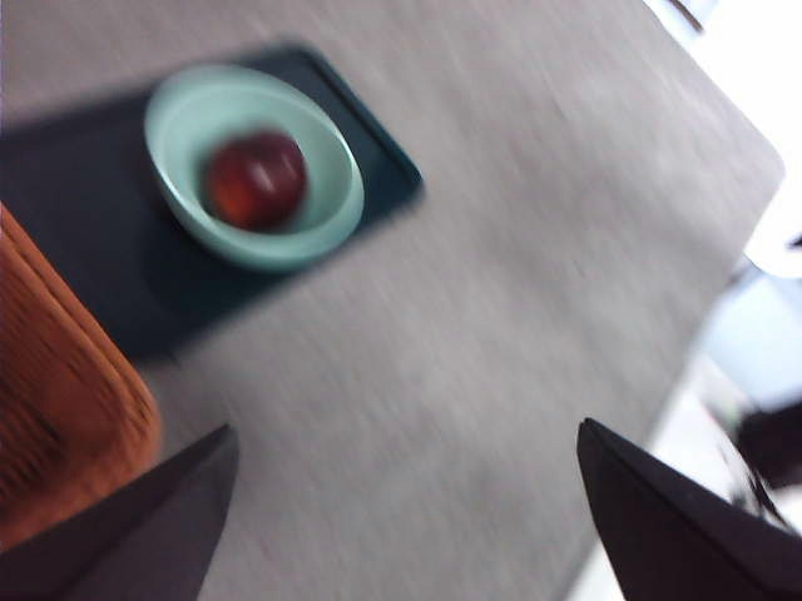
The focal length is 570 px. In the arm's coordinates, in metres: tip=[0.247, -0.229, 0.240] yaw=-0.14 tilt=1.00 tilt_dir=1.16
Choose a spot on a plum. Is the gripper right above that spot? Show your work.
Plum: at (256, 182)
Where the gripper would land: (249, 581)
Error right in the image ≈ -0.038 m
Error up in the image ≈ 0.207 m
Image right, in the arm's axes = (cos(yaw), sin(yaw)) = (cos(-0.14), sin(-0.14)) = (0.990, -0.140)
Image up, in the arm's axes = (-sin(yaw), cos(yaw)) = (0.140, 0.990)
Move = error right * image right + error up * image up = -0.038 * (0.990, -0.140) + 0.207 * (0.140, 0.990) = (-0.009, 0.210) m
New position = tip + move = (0.247, -0.229) + (-0.009, 0.210) = (0.238, -0.019) m
Length of the move = sqrt((-0.009)^2 + 0.210^2) = 0.210 m
Lined up (within 0.02 m)? 0.210 >= 0.02, so no
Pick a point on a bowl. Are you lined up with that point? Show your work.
Bowl: at (189, 119)
Where the gripper would land: (249, 581)
Error right in the image ≈ -0.083 m
Error up in the image ≈ 0.245 m
Image right, in the arm's axes = (cos(yaw), sin(yaw)) = (cos(-0.14), sin(-0.14)) = (0.990, -0.140)
Image up, in the arm's axes = (-sin(yaw), cos(yaw)) = (0.140, 0.990)
Move = error right * image right + error up * image up = -0.083 * (0.990, -0.140) + 0.245 * (0.140, 0.990) = (-0.048, 0.254) m
New position = tip + move = (0.247, -0.229) + (-0.048, 0.254) = (0.199, 0.025) m
Length of the move = sqrt((-0.048)^2 + 0.254^2) = 0.258 m
Lined up (within 0.02 m)? 0.258 >= 0.02, so no
